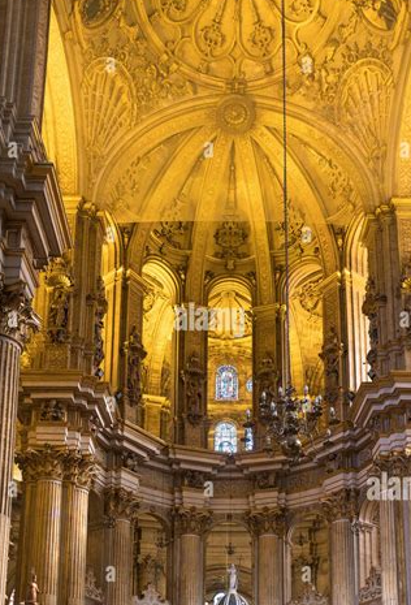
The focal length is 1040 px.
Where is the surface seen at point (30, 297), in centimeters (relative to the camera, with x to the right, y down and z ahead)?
(-316, -9, 1886)

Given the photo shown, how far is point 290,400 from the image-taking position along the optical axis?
1856 cm

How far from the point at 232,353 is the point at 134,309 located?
936 centimetres

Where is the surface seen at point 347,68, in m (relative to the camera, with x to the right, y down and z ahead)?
(4.06, -6.66, 30.01)

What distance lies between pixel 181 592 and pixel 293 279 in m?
11.1

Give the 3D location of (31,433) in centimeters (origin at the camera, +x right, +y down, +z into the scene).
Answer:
(-434, 328, 2595)

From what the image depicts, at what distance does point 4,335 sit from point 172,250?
17.1 m

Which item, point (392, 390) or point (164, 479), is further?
point (164, 479)

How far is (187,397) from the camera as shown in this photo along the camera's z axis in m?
32.9

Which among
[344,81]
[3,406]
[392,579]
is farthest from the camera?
[344,81]

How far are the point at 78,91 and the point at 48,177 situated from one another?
10603 mm

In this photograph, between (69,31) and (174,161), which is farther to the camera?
(174,161)

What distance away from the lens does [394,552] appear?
25.4m

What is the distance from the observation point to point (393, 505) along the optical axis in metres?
25.8

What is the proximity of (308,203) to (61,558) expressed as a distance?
13990 mm

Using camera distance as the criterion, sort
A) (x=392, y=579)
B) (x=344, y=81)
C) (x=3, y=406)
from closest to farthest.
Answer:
1. (x=3, y=406)
2. (x=392, y=579)
3. (x=344, y=81)

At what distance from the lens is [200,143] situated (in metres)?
33.3

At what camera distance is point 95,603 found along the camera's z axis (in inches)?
1079

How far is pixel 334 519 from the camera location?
29.3 m

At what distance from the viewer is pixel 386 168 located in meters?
29.6

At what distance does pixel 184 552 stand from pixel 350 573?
5.27m

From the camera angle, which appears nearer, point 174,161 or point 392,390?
point 392,390

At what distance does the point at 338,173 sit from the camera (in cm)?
3190
